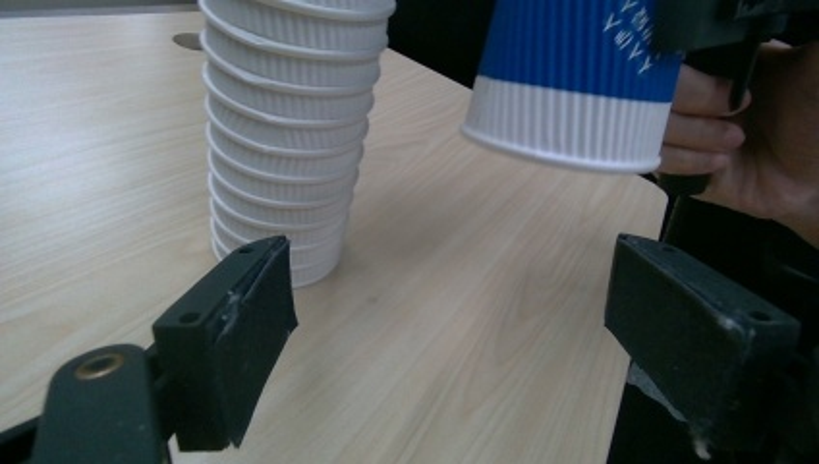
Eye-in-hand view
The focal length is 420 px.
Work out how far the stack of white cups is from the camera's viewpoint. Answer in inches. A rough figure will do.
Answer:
Somewhere near 7 in.
